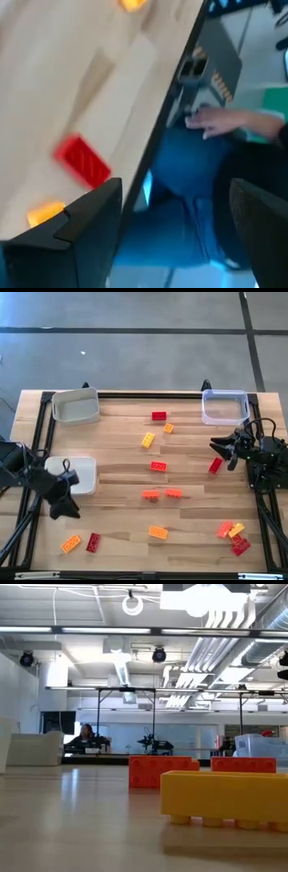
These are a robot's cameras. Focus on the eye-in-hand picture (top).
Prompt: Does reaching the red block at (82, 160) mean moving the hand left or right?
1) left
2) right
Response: 1)

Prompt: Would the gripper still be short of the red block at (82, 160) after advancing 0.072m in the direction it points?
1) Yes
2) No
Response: 1)

